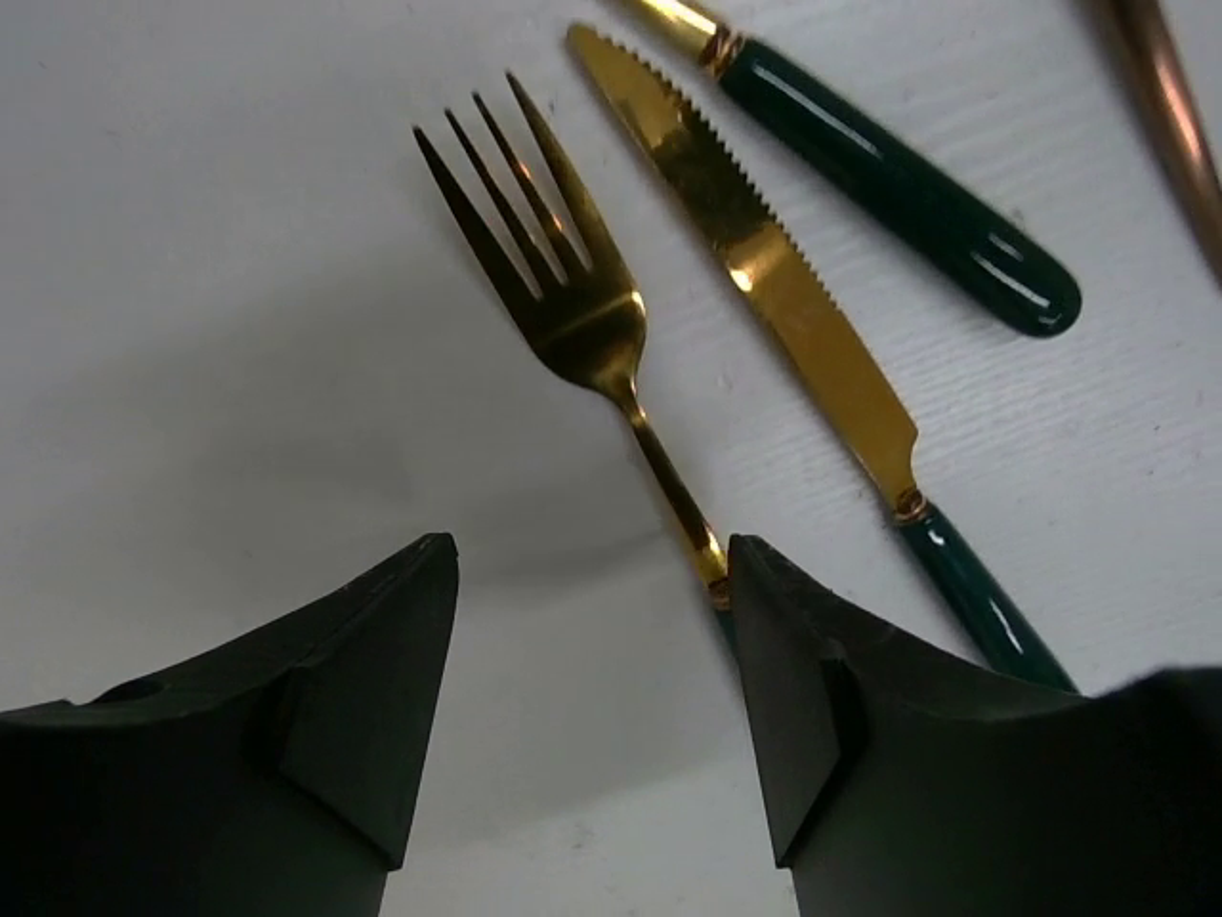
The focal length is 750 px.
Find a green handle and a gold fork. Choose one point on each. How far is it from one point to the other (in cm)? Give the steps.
Green handle: at (898, 191), depth ≈ 13.5 cm
Gold fork: at (573, 287), depth ≈ 14.3 cm
Offset across the image ≈ 6.2 cm
Depth offset = 14.3 − 13.5 = 0.8 cm
Distance = √(offset across the image² + depth offset²) = √(6.2² + 0.8²) = 6.3 cm
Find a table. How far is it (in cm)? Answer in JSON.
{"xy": [592, 631], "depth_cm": 17.3}
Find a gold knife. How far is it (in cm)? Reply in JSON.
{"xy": [764, 268], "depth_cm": 14.4}
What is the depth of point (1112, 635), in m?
0.185
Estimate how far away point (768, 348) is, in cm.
15.2
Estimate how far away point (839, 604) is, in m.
0.103
